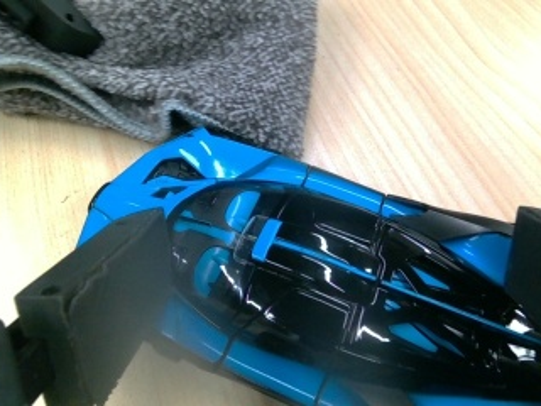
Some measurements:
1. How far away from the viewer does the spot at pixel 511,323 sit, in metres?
0.077 metres
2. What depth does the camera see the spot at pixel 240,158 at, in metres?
0.117 metres
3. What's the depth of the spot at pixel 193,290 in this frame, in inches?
3.8 inches
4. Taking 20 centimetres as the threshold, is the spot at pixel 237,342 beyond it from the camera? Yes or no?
No
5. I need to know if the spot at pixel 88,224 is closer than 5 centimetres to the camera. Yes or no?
No
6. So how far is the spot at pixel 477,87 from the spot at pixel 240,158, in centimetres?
11.4 centimetres
